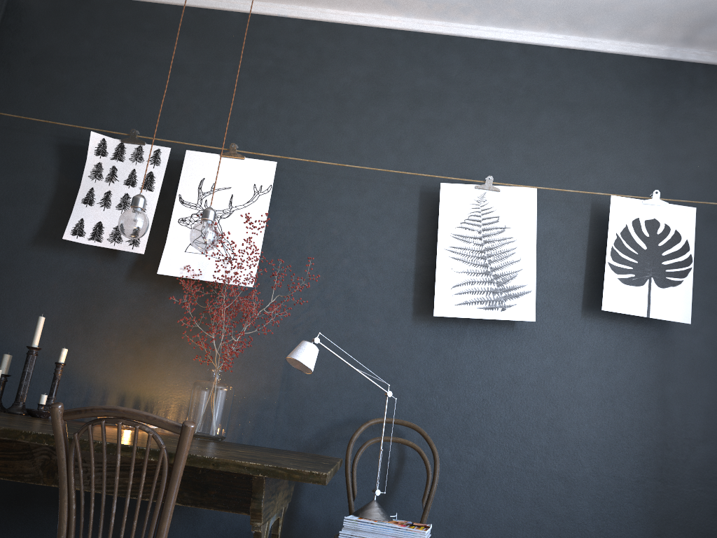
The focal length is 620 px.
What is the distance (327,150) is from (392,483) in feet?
5.40

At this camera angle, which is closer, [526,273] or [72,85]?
[526,273]

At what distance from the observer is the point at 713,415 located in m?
2.82

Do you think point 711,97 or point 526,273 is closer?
point 526,273

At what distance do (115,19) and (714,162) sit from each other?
10.6 ft

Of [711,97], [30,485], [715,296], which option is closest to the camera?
[30,485]

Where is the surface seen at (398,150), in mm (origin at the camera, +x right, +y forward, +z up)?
(205, 3157, 654)

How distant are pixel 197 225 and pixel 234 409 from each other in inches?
37.1

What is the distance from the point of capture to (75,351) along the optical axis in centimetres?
292

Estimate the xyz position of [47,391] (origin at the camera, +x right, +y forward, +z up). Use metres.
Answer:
(-1.44, 2.88, -0.52)

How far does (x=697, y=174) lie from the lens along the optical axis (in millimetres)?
3108

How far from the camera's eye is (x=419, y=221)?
121 inches

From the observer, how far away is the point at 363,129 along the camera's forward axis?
3.19 metres

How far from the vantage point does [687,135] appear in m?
3.16

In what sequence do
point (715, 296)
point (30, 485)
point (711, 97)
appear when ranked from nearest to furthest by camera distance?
1. point (30, 485)
2. point (715, 296)
3. point (711, 97)

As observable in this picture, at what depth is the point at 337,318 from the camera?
2.95 m

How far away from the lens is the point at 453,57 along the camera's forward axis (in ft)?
10.8

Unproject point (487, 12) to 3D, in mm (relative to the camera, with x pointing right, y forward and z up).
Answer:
(662, 3183, 1367)

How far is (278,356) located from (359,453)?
609mm

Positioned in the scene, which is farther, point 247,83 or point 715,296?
point 247,83

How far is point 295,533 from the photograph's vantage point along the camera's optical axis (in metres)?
2.72

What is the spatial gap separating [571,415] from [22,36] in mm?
3423

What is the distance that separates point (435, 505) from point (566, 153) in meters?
1.83
